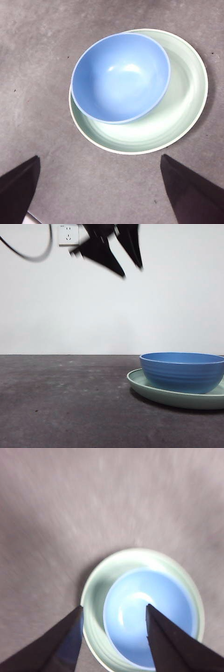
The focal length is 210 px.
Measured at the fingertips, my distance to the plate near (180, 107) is 0.207 meters.
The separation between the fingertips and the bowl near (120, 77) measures 0.240 meters.
